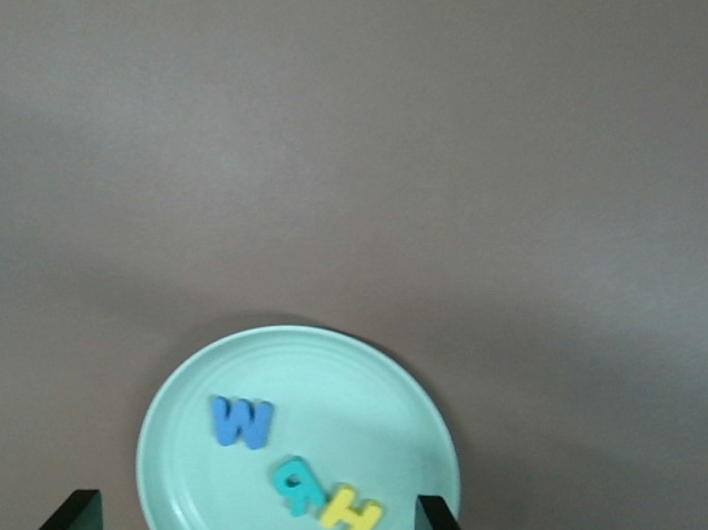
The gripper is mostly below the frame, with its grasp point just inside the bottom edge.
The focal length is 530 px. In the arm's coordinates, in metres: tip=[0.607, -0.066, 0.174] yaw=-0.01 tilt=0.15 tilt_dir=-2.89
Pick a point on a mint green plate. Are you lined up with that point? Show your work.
Mint green plate: at (351, 414)
Spot straight below the gripper: (316, 384)
Gap right in the image: about 0.021 m
Gap up in the image: about -0.019 m
Image right, in the arm's axes = (cos(yaw), sin(yaw)) = (cos(-0.01), sin(-0.01)) = (1.000, -0.010)
Image up, in the arm's axes = (-sin(yaw), cos(yaw)) = (0.010, 1.000)
Move = gap right * image right + gap up * image up = 0.021 * (1.000, -0.010) + (-0.019) * (0.010, 1.000) = (0.021, -0.019) m
New position = tip + move = (0.607, -0.066) + (0.021, -0.019) = (0.628, -0.085) m
Length of the move = sqrt(0.021^2 + (-0.019)^2) = 0.028 m
Lined up (within 0.02 m)? 0.028 >= 0.02, so no
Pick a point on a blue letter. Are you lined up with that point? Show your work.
Blue letter: at (248, 418)
Spot straight below the gripper: (316, 384)
Gap right in the image: about -0.044 m
Gap up in the image: about -0.022 m
Image right, in the arm's axes = (cos(yaw), sin(yaw)) = (cos(-0.01), sin(-0.01)) = (1.000, -0.010)
Image up, in the arm's axes = (-sin(yaw), cos(yaw)) = (0.010, 1.000)
Move = gap right * image right + gap up * image up = -0.044 * (1.000, -0.010) + (-0.022) * (0.010, 1.000) = (-0.044, -0.022) m
New position = tip + move = (0.607, -0.066) + (-0.044, -0.022) = (0.563, -0.088) m
Length of the move = sqrt((-0.044)^2 + (-0.022)^2) = 0.049 m
Lined up (within 0.02 m)? 0.049 >= 0.02, so no
